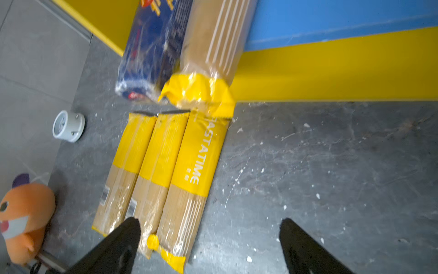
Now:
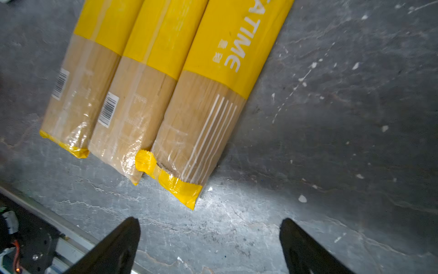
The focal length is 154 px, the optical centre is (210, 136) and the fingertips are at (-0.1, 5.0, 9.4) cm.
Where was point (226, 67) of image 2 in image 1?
[191, 183]
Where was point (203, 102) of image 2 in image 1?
[181, 203]
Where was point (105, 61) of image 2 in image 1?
[129, 179]
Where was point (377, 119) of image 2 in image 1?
[280, 202]
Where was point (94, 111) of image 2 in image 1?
[123, 211]
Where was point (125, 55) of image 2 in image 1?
[140, 175]
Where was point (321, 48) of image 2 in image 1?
[243, 161]
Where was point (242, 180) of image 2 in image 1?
[212, 248]
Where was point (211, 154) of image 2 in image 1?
[189, 234]
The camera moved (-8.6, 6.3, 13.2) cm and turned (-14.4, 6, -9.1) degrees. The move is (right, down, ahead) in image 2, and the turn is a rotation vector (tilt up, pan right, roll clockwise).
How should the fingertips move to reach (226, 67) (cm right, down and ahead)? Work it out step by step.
Match in image 1: (191, 183)
Lens distortion: small, but non-square pixels can throw off triangulation
Depth ≈ 15.0 cm
Right of the camera ≈ 1.6 cm
Down from the camera ≈ -6.4 cm
Offset = (right, down, depth) - fingertips = (1.6, -6.4, 15.0) - (-0.1, 5.0, 9.4) = (1.7, -11.4, 5.6) cm
Would closing now pinch that exact spot? no
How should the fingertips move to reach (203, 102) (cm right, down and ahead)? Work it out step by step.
Match in image 1: (181, 203)
Lens distortion: small, but non-square pixels can throw off triangulation
Depth ≈ 15.5 cm
Right of the camera ≈ -0.7 cm
Down from the camera ≈ -3.2 cm
Offset = (right, down, depth) - fingertips = (-0.7, -3.2, 15.5) - (-0.1, 5.0, 9.4) = (-0.6, -8.2, 6.1) cm
Would closing now pinch that exact spot? no
